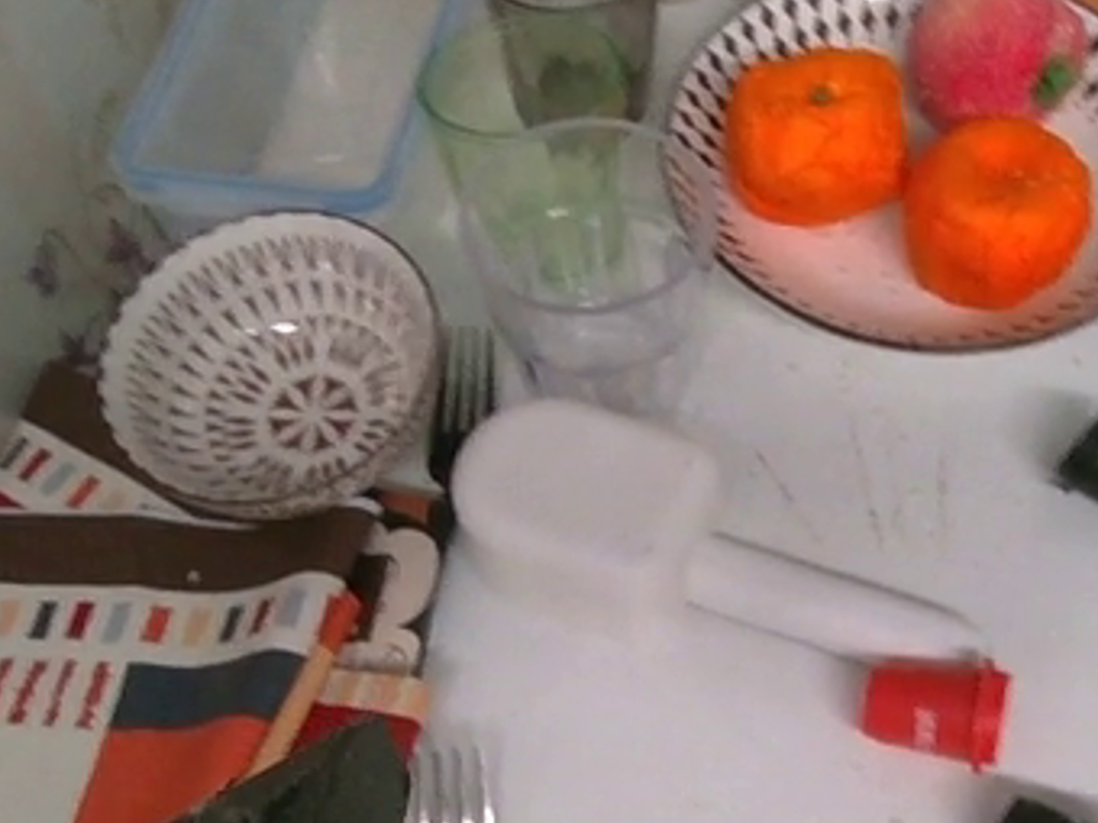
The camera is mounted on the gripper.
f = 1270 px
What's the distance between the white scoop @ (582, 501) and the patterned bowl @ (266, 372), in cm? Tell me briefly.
The white scoop @ (582, 501) and the patterned bowl @ (266, 372) are 13.4cm apart.
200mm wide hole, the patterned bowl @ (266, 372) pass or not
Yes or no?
Yes
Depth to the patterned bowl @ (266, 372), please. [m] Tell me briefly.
The patterned bowl @ (266, 372) has a depth from the camera of 0.453m.
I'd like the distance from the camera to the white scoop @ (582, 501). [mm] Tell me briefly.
From where the picture was taken, the white scoop @ (582, 501) is about 411mm away.
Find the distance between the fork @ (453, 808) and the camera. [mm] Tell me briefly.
Seen from the camera, the fork @ (453, 808) lies at a depth of 403mm.
